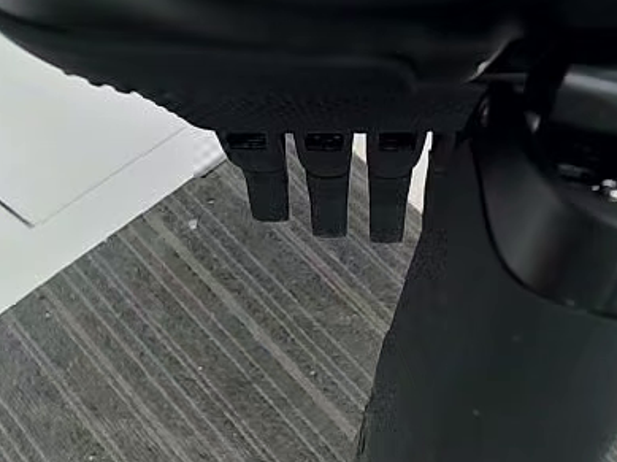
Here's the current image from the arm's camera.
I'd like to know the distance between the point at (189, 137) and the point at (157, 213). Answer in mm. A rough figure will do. 108
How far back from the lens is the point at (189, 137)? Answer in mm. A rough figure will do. 611
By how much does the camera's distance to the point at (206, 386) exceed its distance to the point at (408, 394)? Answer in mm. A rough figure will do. 470
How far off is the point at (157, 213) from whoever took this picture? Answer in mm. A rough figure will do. 643
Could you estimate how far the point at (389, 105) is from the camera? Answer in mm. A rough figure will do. 74
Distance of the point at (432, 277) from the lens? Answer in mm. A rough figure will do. 79
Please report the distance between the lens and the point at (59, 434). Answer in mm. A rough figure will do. 546
